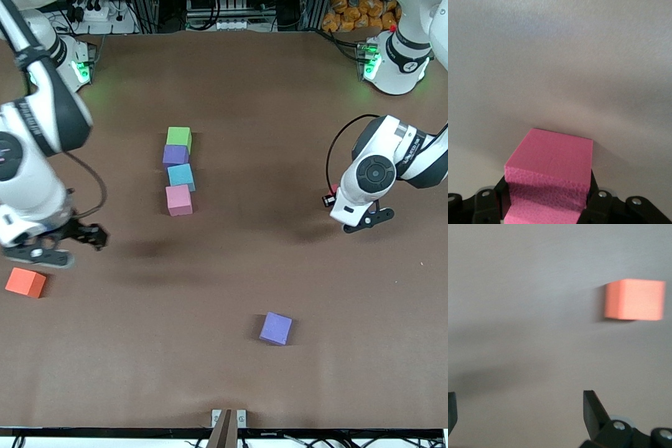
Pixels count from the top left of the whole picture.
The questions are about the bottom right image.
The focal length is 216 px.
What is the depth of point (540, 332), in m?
0.37
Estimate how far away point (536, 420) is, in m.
0.38
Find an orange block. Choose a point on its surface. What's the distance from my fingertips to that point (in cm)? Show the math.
Where the fingertips would meet: at (520, 393), depth: about 16.4 cm
Orange block: at (633, 300), depth: about 31.8 cm
Forward = object depth - fingertip depth = 31.8 - 16.4 = 15.4 cm
Right of the fingertips: about 15.7 cm
Down from the fingertips: about -8.2 cm
Distance = sqrt(forward^2 + right^2 + down^2) = sqrt(15.4^2 + 15.7^2 + (-8.2)^2) = 23.5 cm
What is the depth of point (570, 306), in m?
0.37
